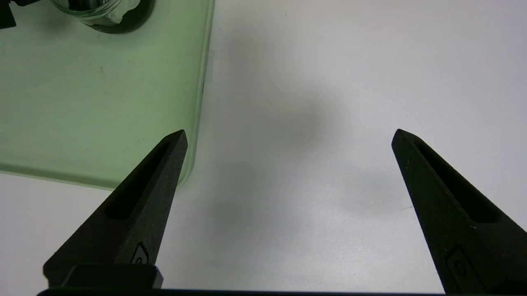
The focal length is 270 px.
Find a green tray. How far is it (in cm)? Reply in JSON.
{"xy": [101, 89], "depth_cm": 26.1}
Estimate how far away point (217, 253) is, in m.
0.250
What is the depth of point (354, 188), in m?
0.237
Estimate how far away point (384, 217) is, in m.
0.233
